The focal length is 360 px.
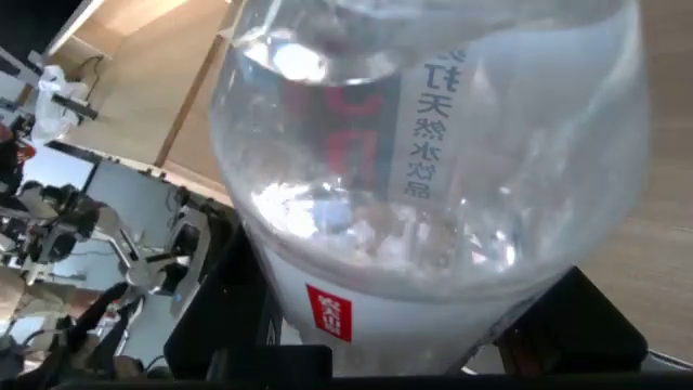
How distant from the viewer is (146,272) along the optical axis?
170.9 cm

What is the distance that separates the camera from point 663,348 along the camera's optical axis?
362mm

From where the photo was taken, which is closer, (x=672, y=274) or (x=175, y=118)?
(x=672, y=274)

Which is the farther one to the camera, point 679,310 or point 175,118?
point 175,118

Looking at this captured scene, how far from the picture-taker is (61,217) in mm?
1292

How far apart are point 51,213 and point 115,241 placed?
351 millimetres

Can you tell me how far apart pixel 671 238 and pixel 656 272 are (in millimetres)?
41

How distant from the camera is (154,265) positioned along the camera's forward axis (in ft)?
5.96

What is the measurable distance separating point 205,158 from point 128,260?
3.850ft

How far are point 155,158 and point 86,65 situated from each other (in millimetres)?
1151

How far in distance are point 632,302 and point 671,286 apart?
0.04 m

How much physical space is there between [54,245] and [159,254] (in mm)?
500

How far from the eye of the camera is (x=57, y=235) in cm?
133.0

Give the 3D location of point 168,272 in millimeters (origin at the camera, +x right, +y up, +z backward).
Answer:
(-945, -418, -1877)

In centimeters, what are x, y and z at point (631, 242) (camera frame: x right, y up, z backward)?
(33.3, -5.6, -40.7)

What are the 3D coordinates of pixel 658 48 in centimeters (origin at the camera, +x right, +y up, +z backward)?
(40.7, 19.0, -45.5)

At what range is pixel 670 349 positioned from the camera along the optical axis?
358 millimetres

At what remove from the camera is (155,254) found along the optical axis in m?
1.78

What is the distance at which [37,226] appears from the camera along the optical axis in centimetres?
129.9

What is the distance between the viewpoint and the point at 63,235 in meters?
1.34
